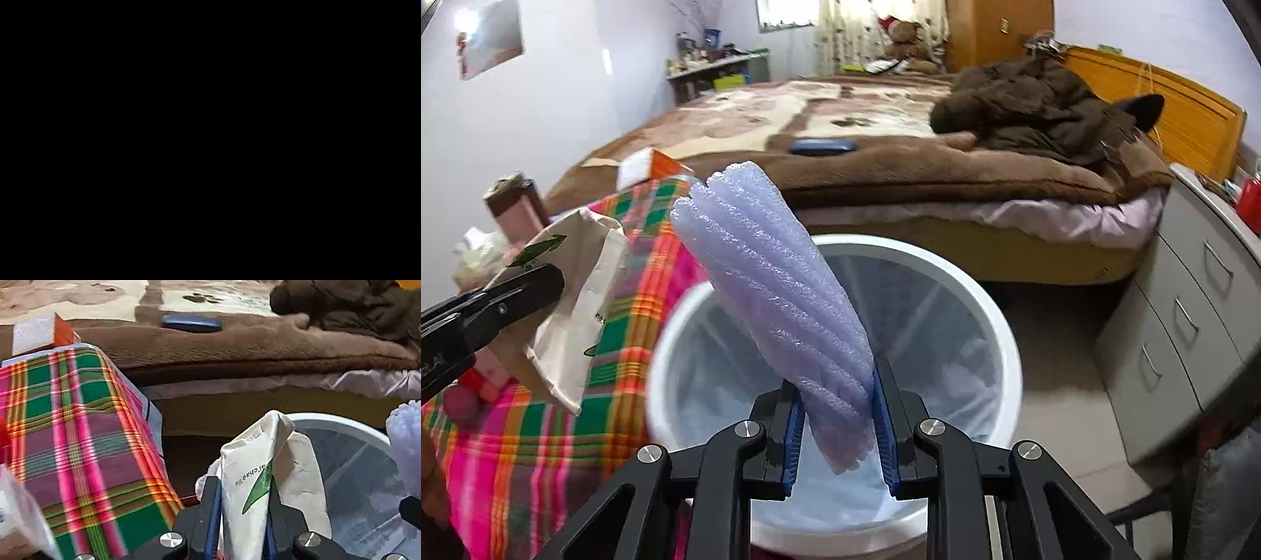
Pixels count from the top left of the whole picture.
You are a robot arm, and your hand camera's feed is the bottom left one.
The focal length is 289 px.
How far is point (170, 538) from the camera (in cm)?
8.0
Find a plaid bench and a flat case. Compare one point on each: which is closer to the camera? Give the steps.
Plaid bench: pixel (79, 426), depth ≈ 26.4 cm
Flat case: pixel (191, 322), depth ≈ 65.7 cm
Compare the depths: 26.4 < 65.7
Closer: plaid bench
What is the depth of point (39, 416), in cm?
26.4
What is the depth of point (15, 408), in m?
0.266
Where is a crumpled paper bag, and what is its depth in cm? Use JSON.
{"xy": [266, 491], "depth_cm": 10.1}
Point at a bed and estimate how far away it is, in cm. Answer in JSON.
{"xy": [242, 350], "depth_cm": 58.1}
